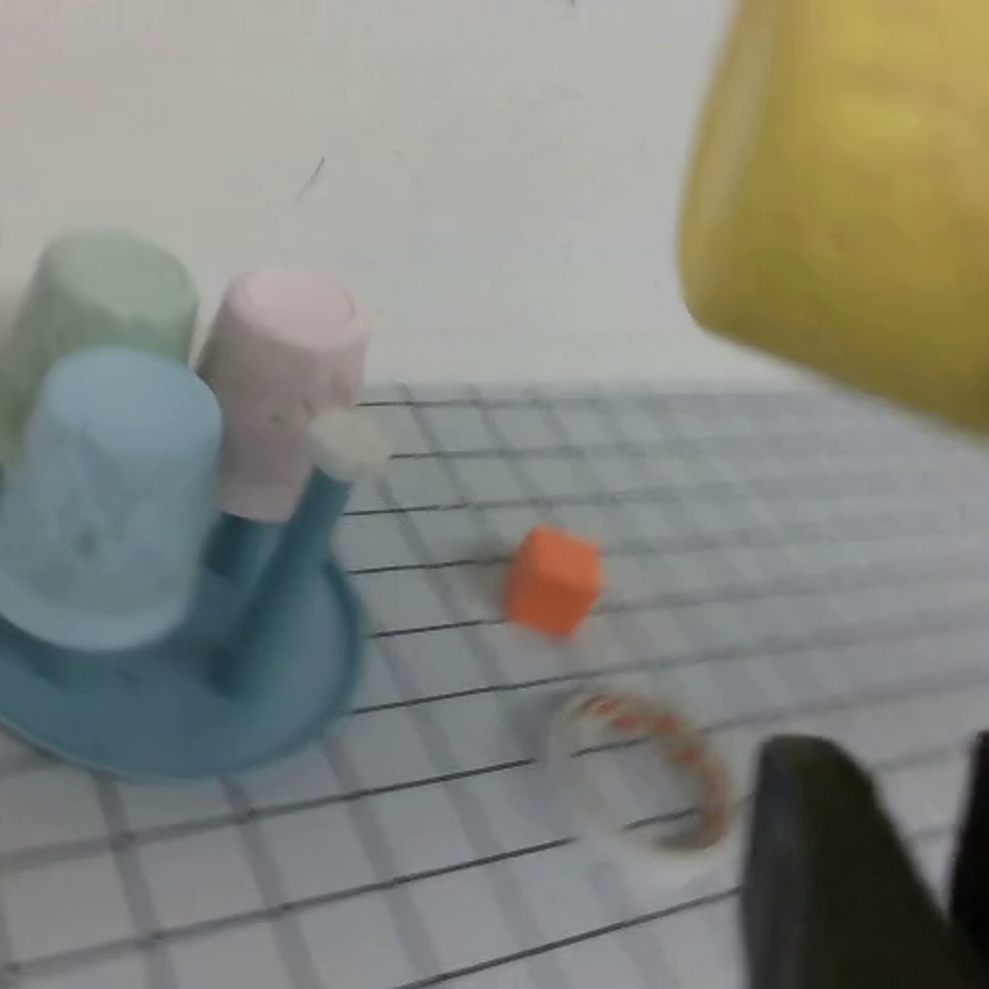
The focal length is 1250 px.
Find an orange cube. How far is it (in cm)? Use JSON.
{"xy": [553, 580], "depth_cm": 60.3}
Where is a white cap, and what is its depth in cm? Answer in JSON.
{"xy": [351, 444], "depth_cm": 43.6}
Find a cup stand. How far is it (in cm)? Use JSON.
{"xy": [180, 713], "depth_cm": 52.2}
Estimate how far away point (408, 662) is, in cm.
56.9
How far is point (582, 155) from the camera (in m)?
0.667
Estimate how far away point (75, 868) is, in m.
0.466
